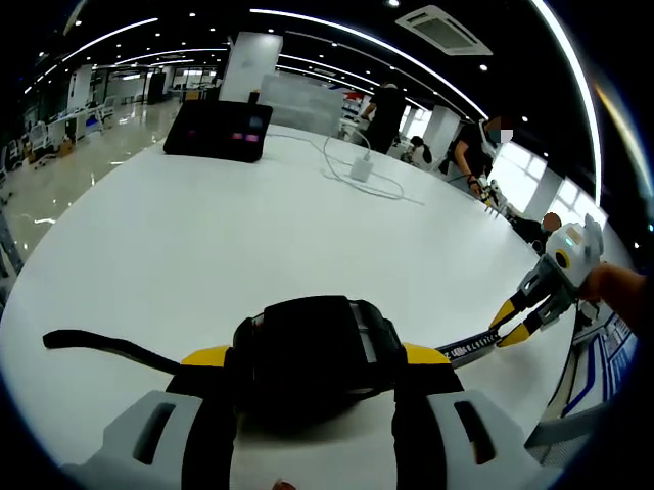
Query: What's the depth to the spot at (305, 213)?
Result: Estimated at 12.4 inches.
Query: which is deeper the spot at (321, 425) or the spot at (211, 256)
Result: The spot at (211, 256) is the more distant one.
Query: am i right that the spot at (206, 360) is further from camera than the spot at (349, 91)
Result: no
